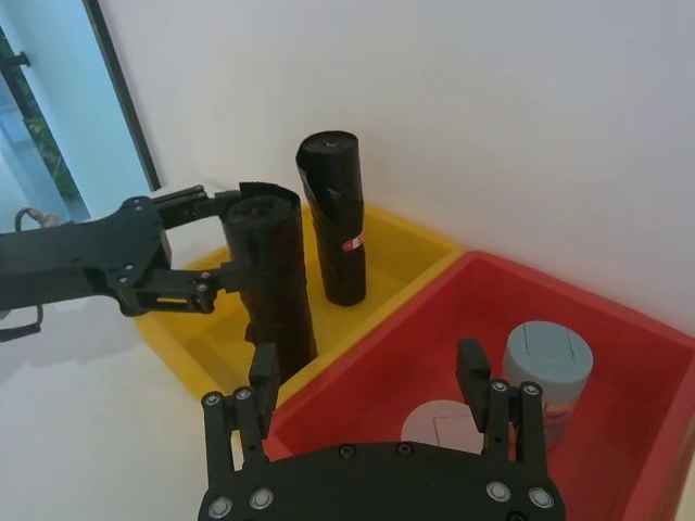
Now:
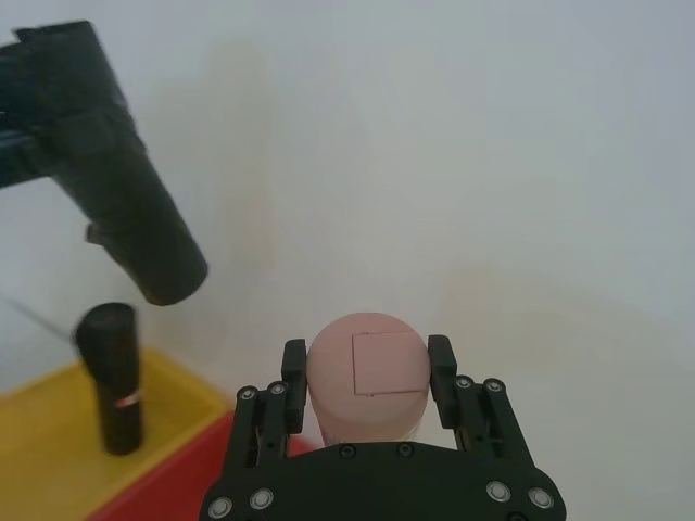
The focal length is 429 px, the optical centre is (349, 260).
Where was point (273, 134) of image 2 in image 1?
out of view
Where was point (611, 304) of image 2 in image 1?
out of view
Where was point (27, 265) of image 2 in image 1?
[218, 137]
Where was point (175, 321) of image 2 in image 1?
[387, 159]
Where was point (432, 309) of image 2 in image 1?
out of view
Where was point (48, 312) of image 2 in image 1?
hidden
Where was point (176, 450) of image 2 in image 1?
[421, 290]
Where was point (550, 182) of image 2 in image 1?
out of view
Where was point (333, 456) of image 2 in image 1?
on the gripper
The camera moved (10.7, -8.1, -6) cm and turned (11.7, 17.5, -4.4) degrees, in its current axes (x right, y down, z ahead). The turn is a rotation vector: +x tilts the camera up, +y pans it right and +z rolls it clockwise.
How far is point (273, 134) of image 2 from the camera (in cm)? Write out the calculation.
Match in image 1: out of view, so can't triangulate
Estimated depth ≈ 34.1 cm
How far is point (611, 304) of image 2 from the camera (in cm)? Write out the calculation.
Match in image 1: out of view, so can't triangulate
Estimated depth ≈ 24.8 cm
